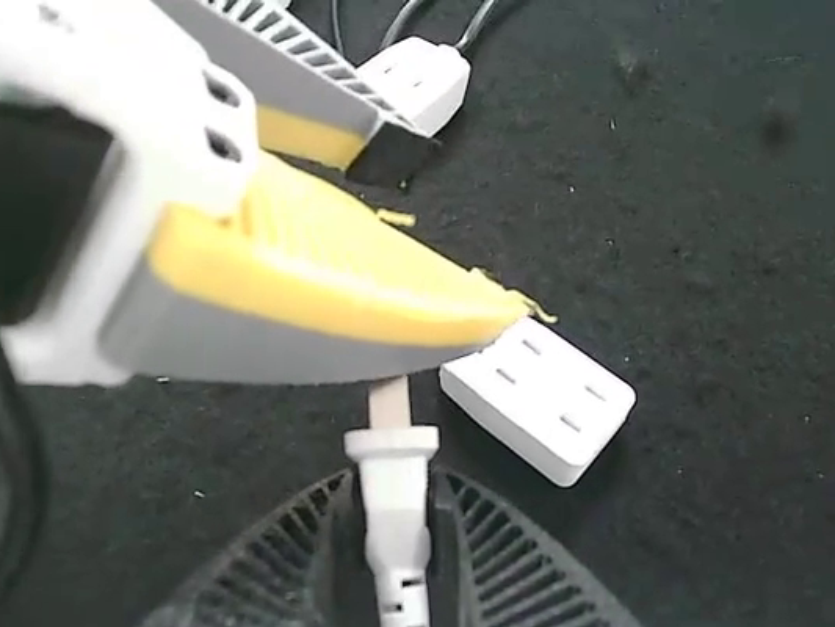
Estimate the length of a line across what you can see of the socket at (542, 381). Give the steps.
Actual size ≈ 3.2 cm
Endpoints: (498, 438), (571, 345)
Size in pixels = √((571 - 498)² + (438 - 345)²) = 118 px
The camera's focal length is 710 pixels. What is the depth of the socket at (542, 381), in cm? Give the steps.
Depth = focal length · actual size / size in pixels = 710 · 3.2 / 118 = 19.3 cm
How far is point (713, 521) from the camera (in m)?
0.193
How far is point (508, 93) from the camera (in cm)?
26.0
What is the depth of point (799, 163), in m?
0.259
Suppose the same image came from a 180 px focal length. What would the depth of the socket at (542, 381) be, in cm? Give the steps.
Depth = focal length · actual size / size in pixels = 180 · 3.2 / 118 = 4.9 cm
